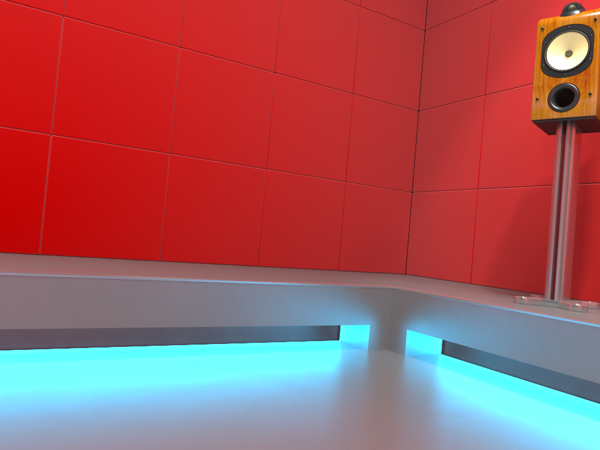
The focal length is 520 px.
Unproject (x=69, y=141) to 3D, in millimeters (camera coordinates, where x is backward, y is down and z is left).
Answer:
(-2189, -352, 971)

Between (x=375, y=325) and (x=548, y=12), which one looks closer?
(x=375, y=325)

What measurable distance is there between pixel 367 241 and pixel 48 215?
1670 mm

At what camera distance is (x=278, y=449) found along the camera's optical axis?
3.28 ft

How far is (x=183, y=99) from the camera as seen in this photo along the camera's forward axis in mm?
2434

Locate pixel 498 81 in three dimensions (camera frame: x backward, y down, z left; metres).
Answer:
(-2.68, -0.74, -1.02)

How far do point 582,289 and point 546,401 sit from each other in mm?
884

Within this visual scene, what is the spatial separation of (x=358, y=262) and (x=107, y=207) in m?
1.40

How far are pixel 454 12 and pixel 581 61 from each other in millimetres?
1432

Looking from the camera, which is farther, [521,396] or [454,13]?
[454,13]

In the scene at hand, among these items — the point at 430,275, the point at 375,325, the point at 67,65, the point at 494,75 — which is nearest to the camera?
the point at 375,325

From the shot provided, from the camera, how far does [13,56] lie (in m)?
2.08

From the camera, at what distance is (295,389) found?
1402 millimetres

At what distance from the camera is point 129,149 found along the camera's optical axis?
231cm

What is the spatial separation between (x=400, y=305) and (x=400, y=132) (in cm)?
141

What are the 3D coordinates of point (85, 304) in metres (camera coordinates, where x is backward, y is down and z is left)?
(-1.48, 0.23, 0.61)

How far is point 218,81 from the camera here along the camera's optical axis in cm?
252

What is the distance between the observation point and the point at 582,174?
2253 mm

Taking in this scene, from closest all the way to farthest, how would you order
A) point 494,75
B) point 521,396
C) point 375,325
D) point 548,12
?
point 521,396, point 375,325, point 548,12, point 494,75

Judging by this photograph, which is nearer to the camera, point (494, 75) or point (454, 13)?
point (494, 75)

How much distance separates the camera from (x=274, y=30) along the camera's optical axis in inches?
105

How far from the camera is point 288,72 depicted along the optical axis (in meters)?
2.72

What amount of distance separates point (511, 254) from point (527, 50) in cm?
100
